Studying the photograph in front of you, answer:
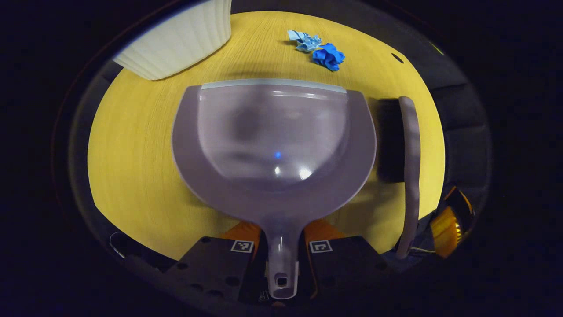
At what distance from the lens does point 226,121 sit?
0.494 ft

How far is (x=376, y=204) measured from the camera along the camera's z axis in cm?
18.4

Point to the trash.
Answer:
(323,52)

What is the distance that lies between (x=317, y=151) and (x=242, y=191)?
0.10 metres

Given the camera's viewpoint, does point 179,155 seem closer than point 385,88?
Yes

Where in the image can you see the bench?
(131, 154)

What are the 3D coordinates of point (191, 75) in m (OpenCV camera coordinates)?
(-0.148, -0.163, 0.156)

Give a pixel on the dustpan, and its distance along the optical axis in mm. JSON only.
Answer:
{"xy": [272, 145], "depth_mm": 158}

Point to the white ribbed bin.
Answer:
(180, 40)

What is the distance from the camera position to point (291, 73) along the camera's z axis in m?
0.17

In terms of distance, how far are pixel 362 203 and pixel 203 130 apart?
0.814 ft

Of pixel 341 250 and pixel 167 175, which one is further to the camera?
pixel 167 175

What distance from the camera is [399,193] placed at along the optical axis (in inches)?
7.47

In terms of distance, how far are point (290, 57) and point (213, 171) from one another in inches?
8.77

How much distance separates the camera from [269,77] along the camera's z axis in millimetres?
166

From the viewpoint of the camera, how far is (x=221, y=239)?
74 mm

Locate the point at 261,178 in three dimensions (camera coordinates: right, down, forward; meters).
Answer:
(-0.022, 0.022, 0.155)

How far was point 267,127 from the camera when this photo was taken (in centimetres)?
15.6

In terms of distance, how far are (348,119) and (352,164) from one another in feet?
0.22

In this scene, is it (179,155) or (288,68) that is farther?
(288,68)

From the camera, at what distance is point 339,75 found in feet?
0.58
